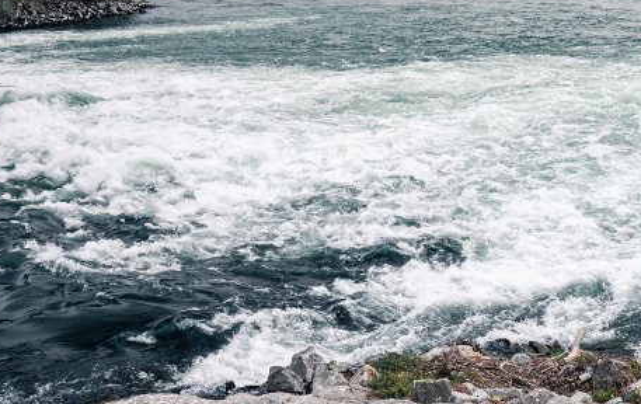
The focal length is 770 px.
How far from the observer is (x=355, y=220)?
13.7m

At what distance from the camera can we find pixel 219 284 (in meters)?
11.5

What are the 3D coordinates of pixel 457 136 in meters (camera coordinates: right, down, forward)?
(3.39, -1.64, 18.82)

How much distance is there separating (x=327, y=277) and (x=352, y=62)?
1946cm

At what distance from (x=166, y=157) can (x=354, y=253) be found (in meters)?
6.32

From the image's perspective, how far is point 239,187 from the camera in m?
15.4

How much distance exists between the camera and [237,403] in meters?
8.11

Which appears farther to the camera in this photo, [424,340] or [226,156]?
[226,156]

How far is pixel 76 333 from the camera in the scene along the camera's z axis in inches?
400

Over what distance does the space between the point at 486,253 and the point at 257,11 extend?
133ft

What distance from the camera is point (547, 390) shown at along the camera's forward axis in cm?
819

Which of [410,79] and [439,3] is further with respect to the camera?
[439,3]

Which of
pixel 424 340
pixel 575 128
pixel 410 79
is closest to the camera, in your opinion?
pixel 424 340

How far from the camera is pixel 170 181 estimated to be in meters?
15.9

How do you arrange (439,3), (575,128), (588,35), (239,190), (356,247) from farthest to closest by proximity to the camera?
(439,3) > (588,35) > (575,128) > (239,190) > (356,247)

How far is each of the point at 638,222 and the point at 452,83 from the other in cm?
1272

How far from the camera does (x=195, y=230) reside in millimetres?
13448

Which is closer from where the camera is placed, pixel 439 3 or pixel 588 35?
pixel 588 35

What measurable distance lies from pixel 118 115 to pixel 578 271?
13748 mm

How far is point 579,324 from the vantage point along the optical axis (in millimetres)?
10323

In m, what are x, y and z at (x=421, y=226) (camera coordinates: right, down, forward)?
(1.75, 0.39, 13.31)

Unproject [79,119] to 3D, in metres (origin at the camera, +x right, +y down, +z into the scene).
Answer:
(-6.41, -2.24, 20.71)

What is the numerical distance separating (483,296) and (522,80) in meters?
16.3
